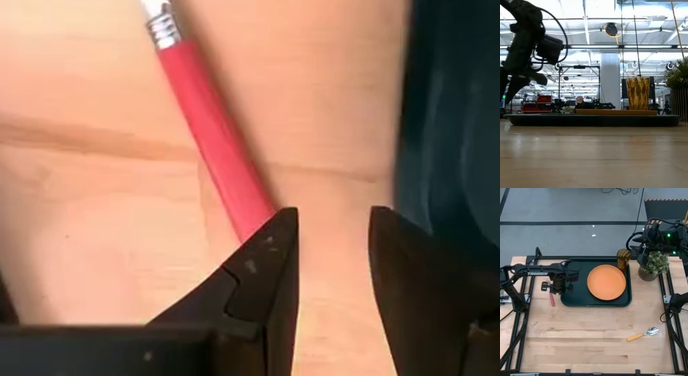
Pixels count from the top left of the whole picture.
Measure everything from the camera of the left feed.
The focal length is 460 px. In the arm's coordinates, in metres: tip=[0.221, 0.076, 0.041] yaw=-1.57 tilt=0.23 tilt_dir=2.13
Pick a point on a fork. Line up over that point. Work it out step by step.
Fork: pixel (198, 101)
Going straight down, the gripper lands at: (351, 142)
Error right in the picture ≈ -0.049 m
Error up in the picture ≈ 0.014 m
Picture right, in the arm's axes = (cos(yaw), sin(yaw)) = (cos(-1.57), sin(-1.57)) = (0.001, -1.000)
Picture up, in the arm's axes = (-sin(yaw), cos(yaw)) = (1.000, 0.001)
Move = error right × picture right + error up × picture up = -0.049 × (0.001, -1.000) + 0.014 × (1.000, 0.001) = (0.014, 0.049) m
Goal = tip + move = (0.221, 0.076) + (0.014, 0.049) = (0.235, 0.125) m
Length of the move = √(0.014² + 0.049²) = 0.051 m
Lined up before the move (within 0.02 m)? 0.051 ≥ 0.02, so no
